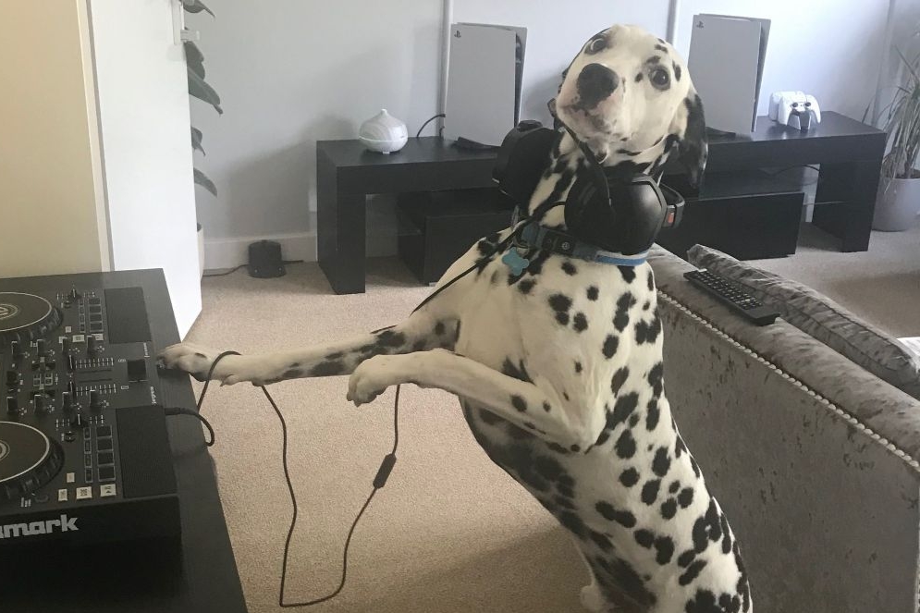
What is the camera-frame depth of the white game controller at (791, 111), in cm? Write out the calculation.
Opposite edges: (768, 112), (820, 112)
Actual size across the view ≈ 22.1 cm
Apparent size = 820 − 768 = 52 px
Focal length ≈ 1020 px
Depth = focal length × actual size ÷ apparent size = 1020 × 22.1 ÷ 52 = 433.5 cm
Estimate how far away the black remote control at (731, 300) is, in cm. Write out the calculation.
Opposite edges: (693, 270), (774, 322)
Actual size across the view ≈ 17.9 cm
Apparent size = √((774 − 693)² + (322 − 270)²) = 96 px
Depth = focal length × actual size ÷ apparent size = 1020 × 17.9 ÷ 96 = 190.2 cm
